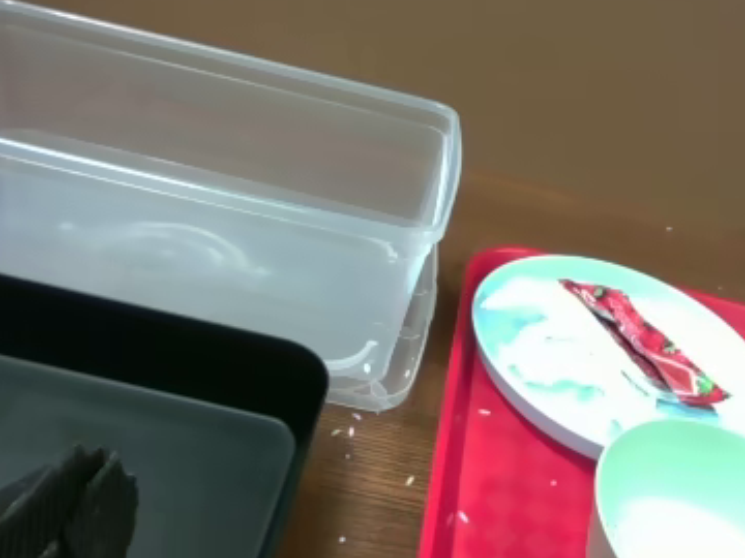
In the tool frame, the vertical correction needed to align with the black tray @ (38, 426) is 4.8 inches down.
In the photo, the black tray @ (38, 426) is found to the left of the gripper.
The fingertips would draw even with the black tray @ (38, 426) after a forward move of 5.9 inches.
